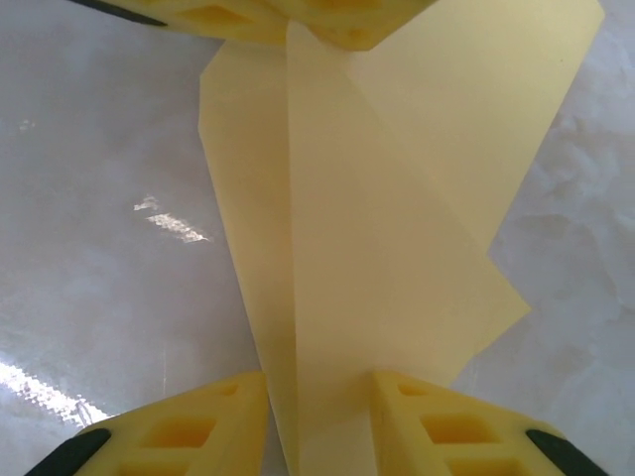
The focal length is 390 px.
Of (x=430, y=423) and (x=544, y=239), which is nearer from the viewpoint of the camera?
(x=430, y=423)

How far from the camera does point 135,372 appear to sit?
0.10 meters

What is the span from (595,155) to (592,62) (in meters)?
0.03

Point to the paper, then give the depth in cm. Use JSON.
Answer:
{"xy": [377, 198], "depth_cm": 11.0}

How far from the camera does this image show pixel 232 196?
0.10 metres

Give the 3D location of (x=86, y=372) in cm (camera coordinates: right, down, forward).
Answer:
(-5.7, 3.2, 9.5)

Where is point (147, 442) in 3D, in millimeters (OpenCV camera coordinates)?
(-28, 33, 63)

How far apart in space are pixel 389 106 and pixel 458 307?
0.06 m

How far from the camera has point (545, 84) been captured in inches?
4.93

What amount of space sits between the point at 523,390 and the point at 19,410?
13.8 cm

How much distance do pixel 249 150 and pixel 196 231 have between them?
0.03 metres

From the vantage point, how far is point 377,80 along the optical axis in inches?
4.46

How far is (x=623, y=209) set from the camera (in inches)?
5.14

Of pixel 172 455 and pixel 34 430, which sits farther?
pixel 34 430

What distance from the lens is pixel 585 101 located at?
128 millimetres

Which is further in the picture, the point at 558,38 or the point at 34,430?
the point at 558,38

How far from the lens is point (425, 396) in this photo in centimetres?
7.5

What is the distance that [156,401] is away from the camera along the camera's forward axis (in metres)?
0.10
